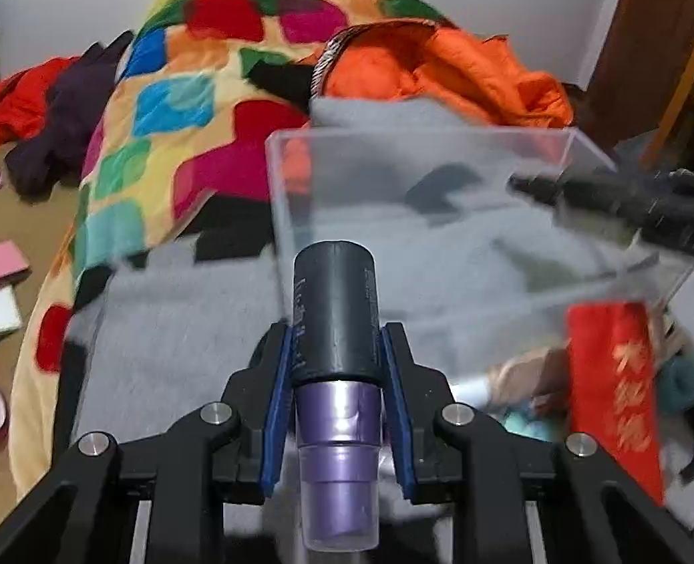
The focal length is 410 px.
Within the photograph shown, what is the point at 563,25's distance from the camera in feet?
5.67

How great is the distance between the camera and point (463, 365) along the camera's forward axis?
0.20m

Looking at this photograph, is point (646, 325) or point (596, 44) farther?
point (596, 44)

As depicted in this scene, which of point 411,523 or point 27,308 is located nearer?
point 411,523

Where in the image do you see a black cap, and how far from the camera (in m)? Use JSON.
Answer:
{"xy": [335, 313], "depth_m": 0.113}

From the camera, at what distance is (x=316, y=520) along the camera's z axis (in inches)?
3.72

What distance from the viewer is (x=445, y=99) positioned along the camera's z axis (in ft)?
1.53

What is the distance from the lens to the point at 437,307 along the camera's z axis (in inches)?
10.36

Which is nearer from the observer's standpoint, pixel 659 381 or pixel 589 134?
pixel 659 381

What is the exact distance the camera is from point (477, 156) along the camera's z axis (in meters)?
0.30

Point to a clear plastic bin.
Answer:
(473,216)

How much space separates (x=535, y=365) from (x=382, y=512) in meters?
0.11

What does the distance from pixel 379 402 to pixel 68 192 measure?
782 mm

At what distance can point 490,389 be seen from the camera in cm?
19.9

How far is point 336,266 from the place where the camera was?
0.12 metres

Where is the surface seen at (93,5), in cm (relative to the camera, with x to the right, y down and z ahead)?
(-99.9, -104.2, 109.4)

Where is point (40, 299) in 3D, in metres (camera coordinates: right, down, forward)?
(-0.381, 0.035, 0.409)

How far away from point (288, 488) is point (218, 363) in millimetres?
80
